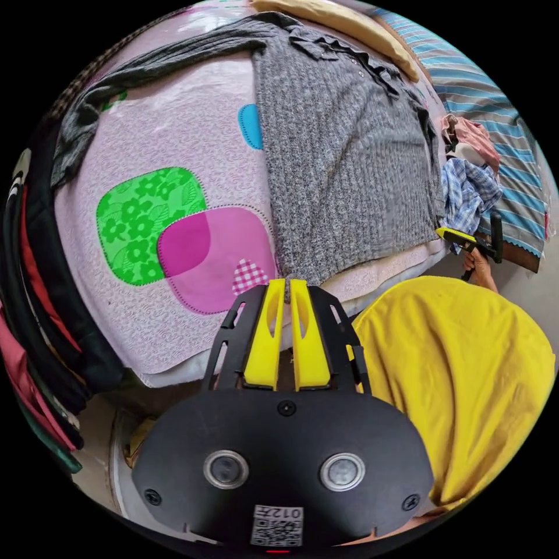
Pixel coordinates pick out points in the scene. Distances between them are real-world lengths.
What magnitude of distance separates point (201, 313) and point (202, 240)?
0.365 ft

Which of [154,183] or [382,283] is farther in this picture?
[382,283]

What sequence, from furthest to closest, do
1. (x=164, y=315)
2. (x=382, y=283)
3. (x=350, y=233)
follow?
1. (x=382, y=283)
2. (x=350, y=233)
3. (x=164, y=315)

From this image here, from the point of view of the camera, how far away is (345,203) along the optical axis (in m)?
0.249

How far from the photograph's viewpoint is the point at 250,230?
23.0 centimetres

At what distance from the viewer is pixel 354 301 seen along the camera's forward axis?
331 mm

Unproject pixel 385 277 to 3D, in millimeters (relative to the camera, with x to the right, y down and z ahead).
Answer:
(255, -18, 356)

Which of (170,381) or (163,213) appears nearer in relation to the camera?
(163,213)

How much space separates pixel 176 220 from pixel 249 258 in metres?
0.120

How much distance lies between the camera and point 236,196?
208 mm

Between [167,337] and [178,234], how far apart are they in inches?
6.43

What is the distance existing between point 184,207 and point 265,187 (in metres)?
0.120

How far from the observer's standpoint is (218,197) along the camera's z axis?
7.85 inches

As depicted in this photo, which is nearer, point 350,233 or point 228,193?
point 228,193

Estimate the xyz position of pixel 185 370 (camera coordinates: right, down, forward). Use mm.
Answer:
(-178, 158, 249)

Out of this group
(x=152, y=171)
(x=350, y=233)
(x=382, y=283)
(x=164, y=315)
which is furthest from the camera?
(x=382, y=283)

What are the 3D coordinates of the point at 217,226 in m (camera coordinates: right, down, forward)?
(-0.090, -0.081, 0.211)

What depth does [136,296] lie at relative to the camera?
185 millimetres

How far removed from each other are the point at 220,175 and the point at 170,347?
279 mm

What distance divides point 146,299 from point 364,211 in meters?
0.397

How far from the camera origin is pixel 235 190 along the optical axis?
0.205m

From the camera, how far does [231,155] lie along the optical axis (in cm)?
18.5

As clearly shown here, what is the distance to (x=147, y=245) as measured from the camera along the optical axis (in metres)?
0.179
